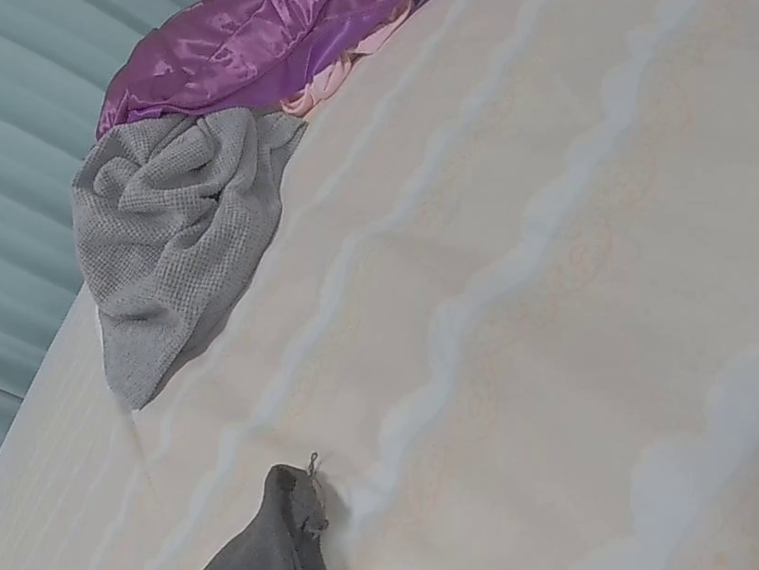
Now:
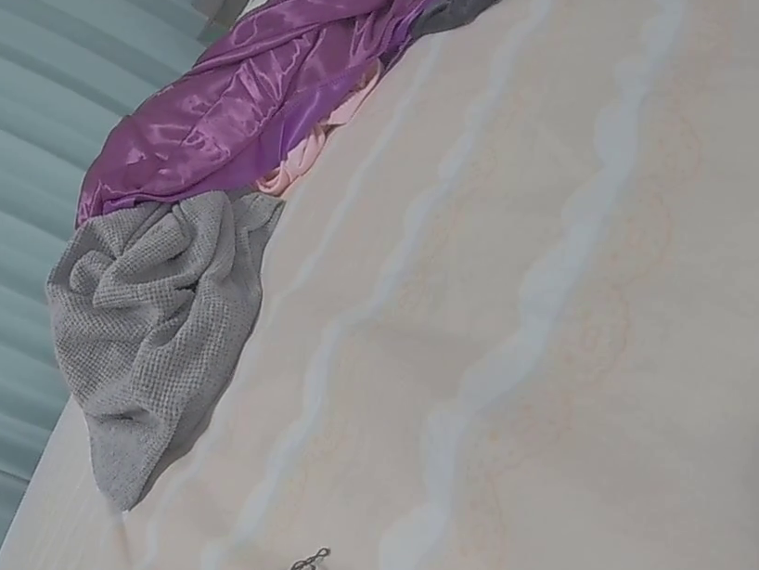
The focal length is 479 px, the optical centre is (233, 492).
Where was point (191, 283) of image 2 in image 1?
[215, 193]
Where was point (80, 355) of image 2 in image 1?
[101, 256]
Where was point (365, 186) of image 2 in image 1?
[389, 114]
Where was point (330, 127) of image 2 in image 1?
[357, 56]
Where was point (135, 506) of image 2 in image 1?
[148, 403]
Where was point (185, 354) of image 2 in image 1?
[207, 258]
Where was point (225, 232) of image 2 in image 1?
[248, 147]
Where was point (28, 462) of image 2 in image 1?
[23, 379]
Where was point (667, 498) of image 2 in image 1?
[629, 376]
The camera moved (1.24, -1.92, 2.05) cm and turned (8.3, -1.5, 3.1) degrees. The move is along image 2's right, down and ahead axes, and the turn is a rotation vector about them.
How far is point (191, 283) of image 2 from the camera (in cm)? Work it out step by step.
Same point in image 1: (215, 193)
Lens distortion: too large to triangulate
Estimated depth ≈ 28.0 cm
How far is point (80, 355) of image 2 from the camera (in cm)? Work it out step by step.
Same point in image 1: (101, 256)
Lens distortion: too large to triangulate
Estimated depth ≈ 30.6 cm
